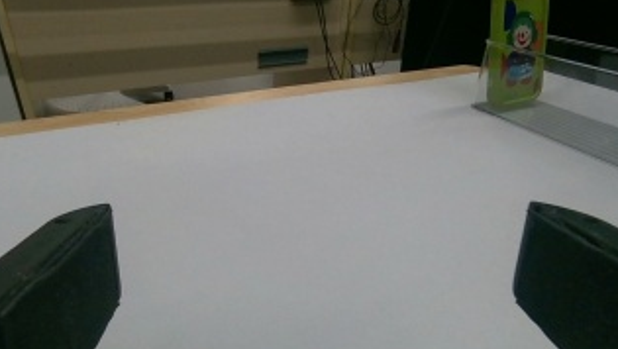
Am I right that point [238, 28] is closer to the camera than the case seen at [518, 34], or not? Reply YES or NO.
NO
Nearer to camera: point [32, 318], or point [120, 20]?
point [32, 318]
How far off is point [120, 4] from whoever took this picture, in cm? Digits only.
126.1
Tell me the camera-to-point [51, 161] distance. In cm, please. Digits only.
32.0
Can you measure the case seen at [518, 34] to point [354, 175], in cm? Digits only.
27.5
